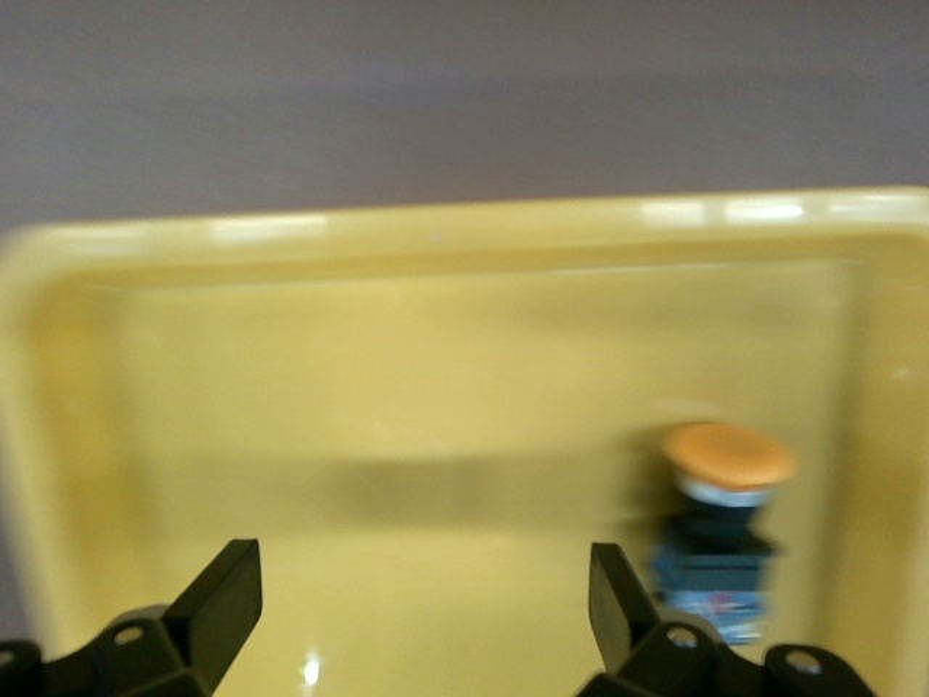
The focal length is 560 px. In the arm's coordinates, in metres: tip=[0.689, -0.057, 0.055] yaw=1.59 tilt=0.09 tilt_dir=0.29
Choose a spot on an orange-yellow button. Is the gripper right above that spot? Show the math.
Orange-yellow button: at (727, 456)
Spot straight below the gripper: (435, 473)
Error right in the image ≈ 0.104 m
Error up in the image ≈ 0.014 m
Image right, in the arm's axes = (cos(yaw), sin(yaw)) = (cos(1.59), sin(1.59)) = (-0.019, 1.000)
Image up, in the arm's axes = (-sin(yaw), cos(yaw)) = (-1.000, -0.019)
Move = error right · image right + error up · image up = 0.104 · (-0.019, 1.000) + 0.014 · (-1.000, -0.019) = (-0.016, 0.104) m
Target = tip + move = (0.689, -0.057) + (-0.016, 0.104) = (0.673, 0.047) m
Length of the move = √((-0.016)² + 0.104²) = 0.105 m
Lined up (within 0.02 m)? 0.105 ≥ 0.02, so no
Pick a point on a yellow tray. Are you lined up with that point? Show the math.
Yellow tray: at (424, 400)
Spot straight below the gripper: (435, 473)
Error right in the image ≈ -0.003 m
Error up in the image ≈ 0.031 m
Image right, in the arm's axes = (cos(yaw), sin(yaw)) = (cos(1.59), sin(1.59)) = (-0.019, 1.000)
Image up, in the arm's axes = (-sin(yaw), cos(yaw)) = (-1.000, -0.019)
Move = error right · image right + error up · image up = -0.003 · (-0.019, 1.000) + 0.031 · (-1.000, -0.019) = (-0.031, -0.004) m
Target = tip + move = (0.689, -0.057) + (-0.031, -0.004) = (0.658, -0.061) m
Length of the move = √((-0.031)² + (-0.004)²) = 0.031 m
Lined up (within 0.02 m)? 0.031 ≥ 0.02, so no
